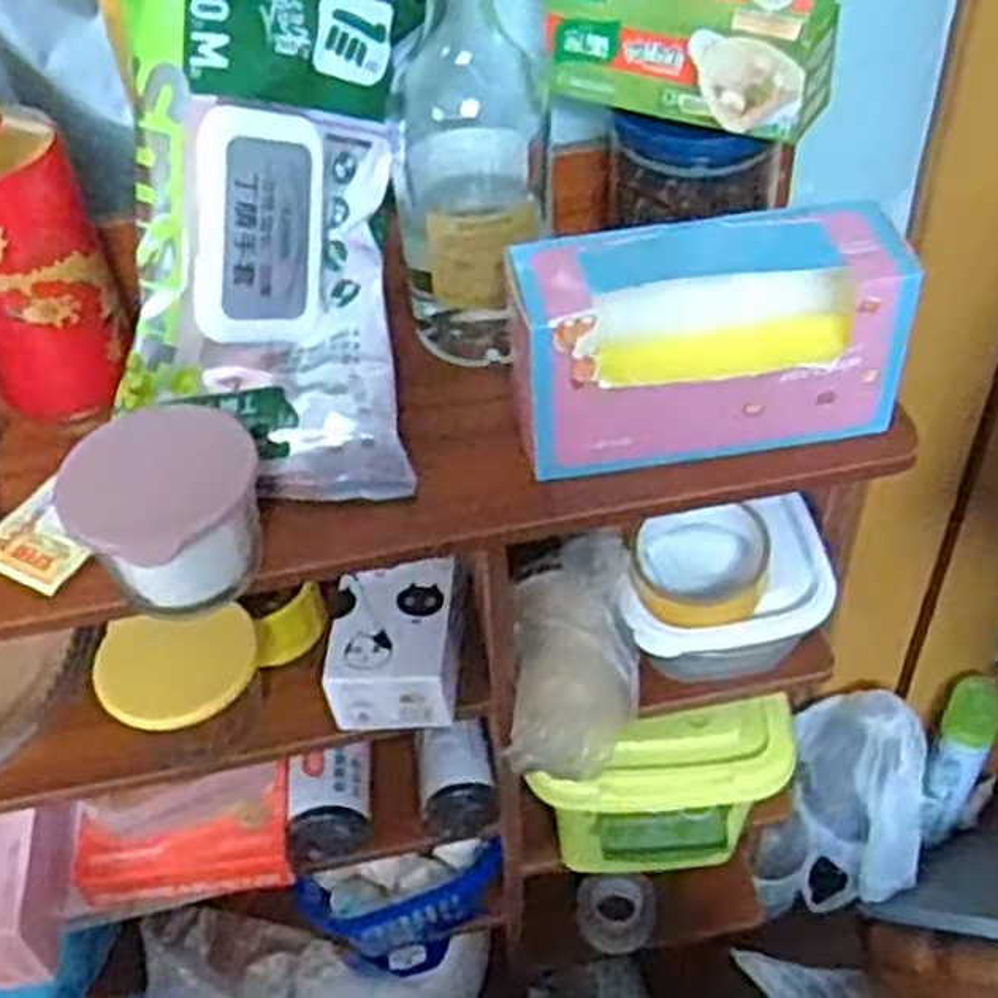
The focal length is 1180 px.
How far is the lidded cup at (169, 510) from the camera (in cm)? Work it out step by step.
Opposite edges: (162, 404), (163, 614)
Real size ~ 10.2 cm
Apparent size = sqrt((163 - 162)**2 + (614 - 404)**2) = 210 px
Depth = focal length * real size / apparent size = 1180 * 10.2 / 210 = 57.3 cm
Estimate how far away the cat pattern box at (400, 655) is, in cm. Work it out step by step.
Opposite edges: (396, 565), (396, 731)
Real size ~ 10.1 cm
Apparent size = 731 - 565 = 166 px
Depth = focal length * real size / apparent size = 1180 * 10.1 / 166 = 71.8 cm
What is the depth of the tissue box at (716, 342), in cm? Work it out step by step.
Opposite edges: (516, 365), (918, 307)
Real size ~ 21.0 cm
Apparent size = sqrt((918 - 516)**2 + (365 - 307)**2) = 406 px
Depth = focal length * real size / apparent size = 1180 * 21.0 / 406 = 61.0 cm
